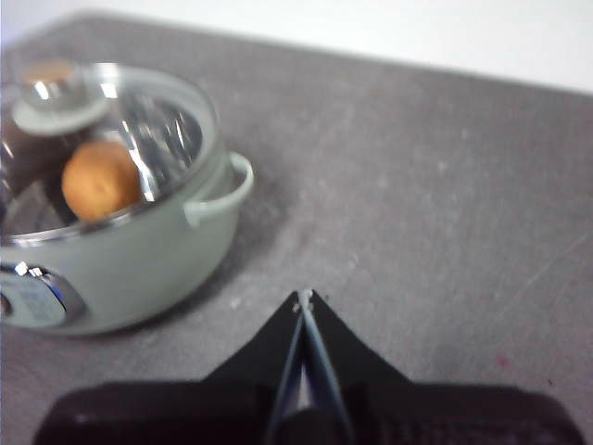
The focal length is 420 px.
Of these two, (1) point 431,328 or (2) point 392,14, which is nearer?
(1) point 431,328

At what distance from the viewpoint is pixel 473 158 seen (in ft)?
1.785

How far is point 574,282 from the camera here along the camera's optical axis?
409mm

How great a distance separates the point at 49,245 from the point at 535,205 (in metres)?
0.481

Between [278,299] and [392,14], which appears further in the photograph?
[392,14]

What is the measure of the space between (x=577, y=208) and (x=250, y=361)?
51.3 cm

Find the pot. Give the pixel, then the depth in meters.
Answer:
(121,251), 0.296 meters

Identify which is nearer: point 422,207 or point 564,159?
point 422,207

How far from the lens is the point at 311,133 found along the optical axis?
586mm

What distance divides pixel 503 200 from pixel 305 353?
1.461 ft

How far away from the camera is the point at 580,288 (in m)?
0.404

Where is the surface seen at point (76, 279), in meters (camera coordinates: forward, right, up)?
(0.293, -0.158, -0.041)

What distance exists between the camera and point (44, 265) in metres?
0.278

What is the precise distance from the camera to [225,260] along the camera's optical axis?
0.431 m

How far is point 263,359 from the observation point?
0.087 m

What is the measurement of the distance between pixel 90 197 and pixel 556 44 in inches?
26.78

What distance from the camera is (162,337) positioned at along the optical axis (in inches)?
14.57

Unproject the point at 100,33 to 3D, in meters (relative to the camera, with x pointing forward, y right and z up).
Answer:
(0.835, -0.405, 0.373)
